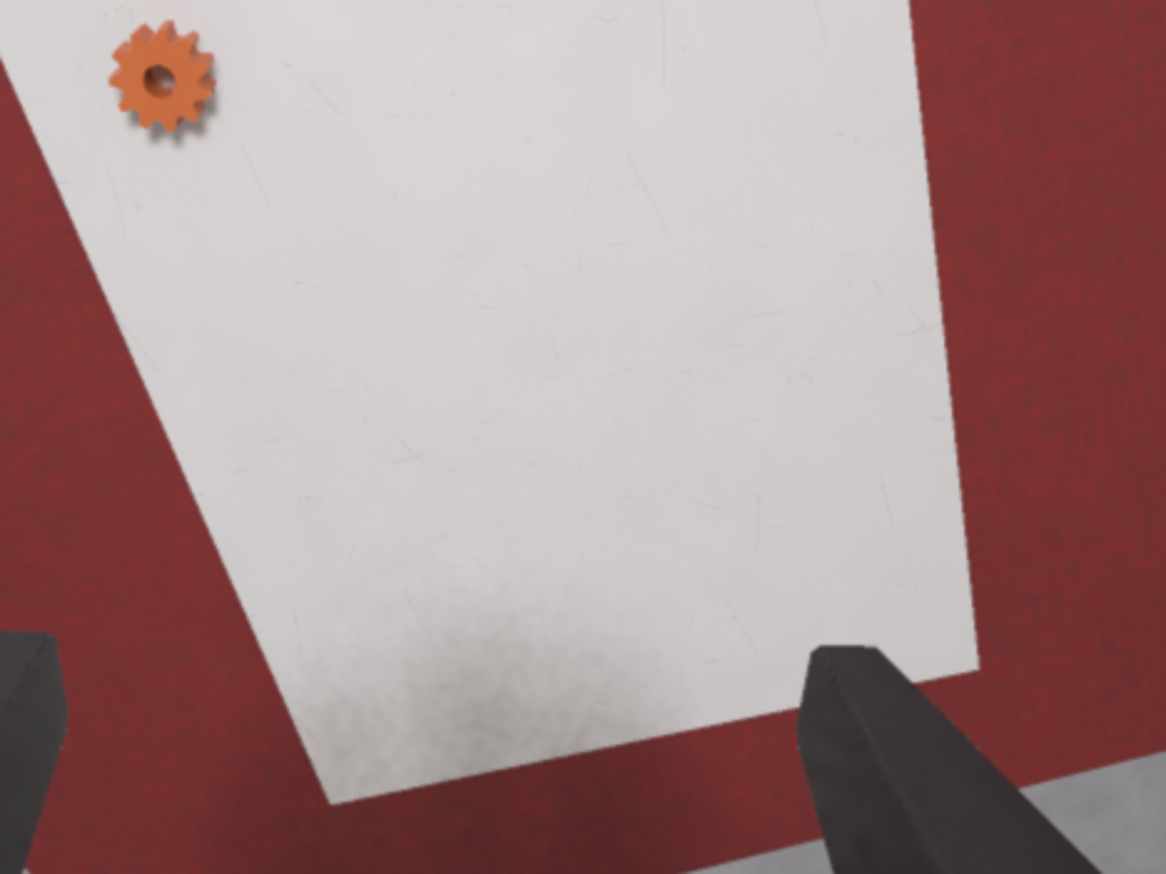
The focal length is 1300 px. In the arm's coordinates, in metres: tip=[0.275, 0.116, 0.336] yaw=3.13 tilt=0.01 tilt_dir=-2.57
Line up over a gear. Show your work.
Gear: pixel (148, 88)
Going straight down, the gripper lands at: (433, 54)
Offset right in the image ≈ -0.082 m
Offset up in the image ≈ -0.008 m
Image right, in the arm's axes = (cos(yaw), sin(yaw)) = (cos(3.13), sin(3.13)) = (-1.000, 0.012)
Image up, in the arm's axes = (-sin(yaw), cos(yaw)) = (-0.012, -1.000)
Move = offset right * image right + offset up * image up = -0.082 * (-1.000, 0.012) + (-0.008) * (-0.012, -1.000) = (0.082, 0.007) m
Target = tip + move = (0.275, 0.116) + (0.082, 0.007) = (0.357, 0.123) m
Length of the move = sqrt(0.082^2 + 0.007^2) = 0.082 m
Lined up before moving (within 0.02 m)? 0.082 >= 0.02, so no
